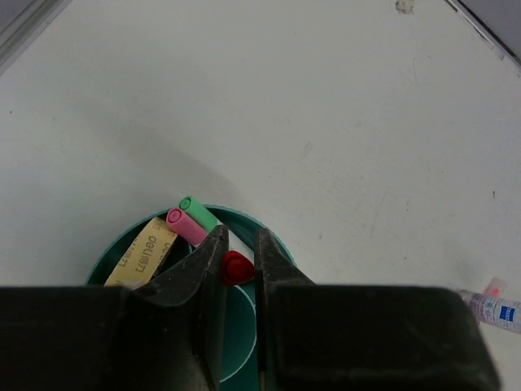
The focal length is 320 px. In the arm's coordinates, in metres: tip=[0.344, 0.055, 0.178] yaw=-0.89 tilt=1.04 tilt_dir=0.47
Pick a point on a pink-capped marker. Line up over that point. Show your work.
Pink-capped marker: at (177, 218)
Spot straight below the gripper: (193, 235)
Gap right in the picture ≈ -0.026 m
Gap up in the picture ≈ 0.009 m
Picture right, in the arm's axes = (cos(yaw), sin(yaw)) = (cos(-0.89), sin(-0.89)) = (0.629, -0.777)
Picture up, in the arm's axes = (-sin(yaw), cos(yaw)) = (0.777, 0.629)
Move = gap right * picture right + gap up * picture up = -0.026 * (0.629, -0.777) + 0.009 * (0.777, 0.629) = (-0.009, 0.026) m
Target = tip + move = (0.344, 0.055) + (-0.009, 0.026) = (0.335, 0.081) m
Length of the move = sqrt((-0.009)^2 + 0.026^2) = 0.028 m
Lined up before moving (within 0.02 m)? 0.028 >= 0.02, so no
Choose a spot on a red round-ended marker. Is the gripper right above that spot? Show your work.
Red round-ended marker: at (238, 266)
Spot straight below the gripper: (193, 235)
Gap right in the picture ≈ -0.010 m (measured in the arm's xy plane; from this camera angle, the point appears right of the landing spot)
Gap up in the picture ≈ -0.012 m
Picture right, in the arm's axes = (cos(yaw), sin(yaw)) = (cos(-0.89), sin(-0.89)) = (0.629, -0.777)
Picture up, in the arm's axes = (-sin(yaw), cos(yaw)) = (0.777, 0.629)
Move = gap right * picture right + gap up * picture up = -0.010 * (0.629, -0.777) + (-0.012) * (0.777, 0.629) = (-0.016, 0.000) m
Target = tip + move = (0.344, 0.055) + (-0.016, 0.000) = (0.328, 0.055) m
Length of the move = sqrt((-0.016)^2 + 0.000^2) = 0.016 m
Lined up (within 0.02 m)? 0.016 < 0.02, so yes
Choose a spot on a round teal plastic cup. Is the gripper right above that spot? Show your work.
Round teal plastic cup: at (244, 217)
Spot straight below the gripper: (193, 235)
Gap right in the picture ≈ 0.021 m
Gap up in the picture ≈ 0.011 m
Picture right, in the arm's axes = (cos(yaw), sin(yaw)) = (cos(-0.89), sin(-0.89)) = (0.629, -0.777)
Picture up, in the arm's axes = (-sin(yaw), cos(yaw)) = (0.777, 0.629)
Move = gap right * picture right + gap up * picture up = 0.021 * (0.629, -0.777) + 0.011 * (0.777, 0.629) = (0.022, -0.009) m
Target = tip + move = (0.344, 0.055) + (0.022, -0.009) = (0.366, 0.046) m
Length of the move = sqrt(0.022^2 + (-0.009)^2) = 0.024 m
Lined up (within 0.02 m)? 0.024 >= 0.02, so no
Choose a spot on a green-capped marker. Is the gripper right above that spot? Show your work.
Green-capped marker: at (189, 204)
Spot straight below the gripper: (193, 235)
Gap right in the picture ≈ -0.019 m
Gap up in the picture ≈ 0.018 m
Picture right, in the arm's axes = (cos(yaw), sin(yaw)) = (cos(-0.89), sin(-0.89)) = (0.629, -0.777)
Picture up, in the arm's axes = (-sin(yaw), cos(yaw)) = (0.777, 0.629)
Move = gap right * picture right + gap up * picture up = -0.019 * (0.629, -0.777) + 0.018 * (0.777, 0.629) = (0.002, 0.026) m
Target = tip + move = (0.344, 0.055) + (0.002, 0.026) = (0.346, 0.081) m
Length of the move = sqrt(0.002^2 + 0.026^2) = 0.026 m
Lined up (within 0.02 m)? 0.026 >= 0.02, so no
